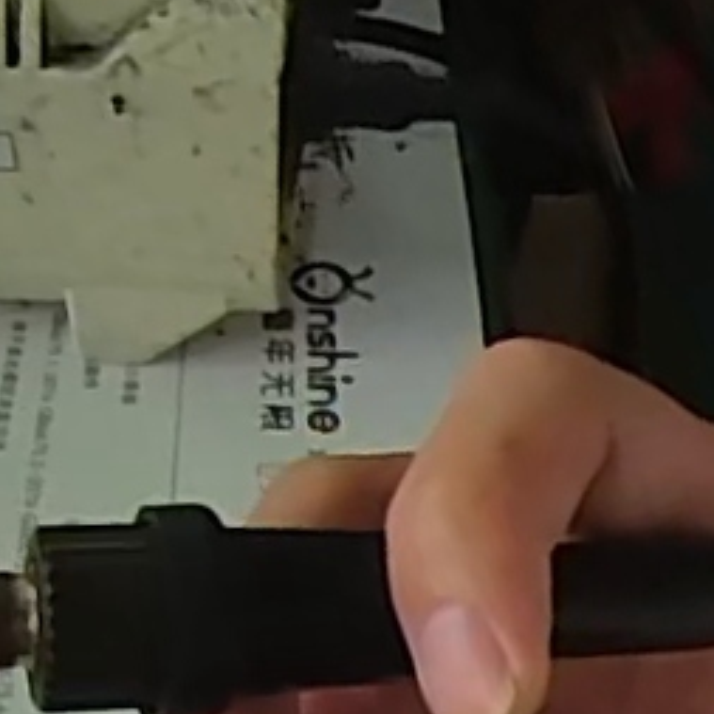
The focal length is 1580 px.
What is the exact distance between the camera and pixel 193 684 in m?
0.169

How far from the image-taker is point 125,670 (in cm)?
16.7

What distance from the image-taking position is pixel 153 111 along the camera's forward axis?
287mm

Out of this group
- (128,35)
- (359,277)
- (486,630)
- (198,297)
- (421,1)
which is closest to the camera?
(486,630)

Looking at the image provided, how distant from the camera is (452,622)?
0.532 ft

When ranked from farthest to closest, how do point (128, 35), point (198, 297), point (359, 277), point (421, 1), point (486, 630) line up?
1. point (421, 1)
2. point (359, 277)
3. point (198, 297)
4. point (128, 35)
5. point (486, 630)

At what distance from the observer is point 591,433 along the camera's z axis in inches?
7.10

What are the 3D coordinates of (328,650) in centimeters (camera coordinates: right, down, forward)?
(-0.3, 3.2, 17.3)

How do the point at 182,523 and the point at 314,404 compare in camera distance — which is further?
the point at 314,404

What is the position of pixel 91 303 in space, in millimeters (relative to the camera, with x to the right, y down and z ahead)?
(-55, -11, 324)

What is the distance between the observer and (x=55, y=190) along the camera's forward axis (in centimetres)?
29.9

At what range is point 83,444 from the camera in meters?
0.321

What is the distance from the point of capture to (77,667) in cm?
16.6

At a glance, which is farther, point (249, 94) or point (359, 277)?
point (359, 277)

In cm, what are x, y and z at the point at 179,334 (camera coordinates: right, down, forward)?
(-3.7, -0.5, 33.1)

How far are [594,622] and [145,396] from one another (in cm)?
16.5

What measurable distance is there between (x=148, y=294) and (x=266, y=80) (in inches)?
2.29

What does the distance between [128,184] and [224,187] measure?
1.8 centimetres

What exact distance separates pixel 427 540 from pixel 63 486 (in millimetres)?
161

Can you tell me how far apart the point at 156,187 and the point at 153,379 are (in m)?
0.053

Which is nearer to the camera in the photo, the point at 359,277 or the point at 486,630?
the point at 486,630

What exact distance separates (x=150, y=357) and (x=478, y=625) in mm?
186

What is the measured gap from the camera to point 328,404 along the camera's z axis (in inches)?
13.28
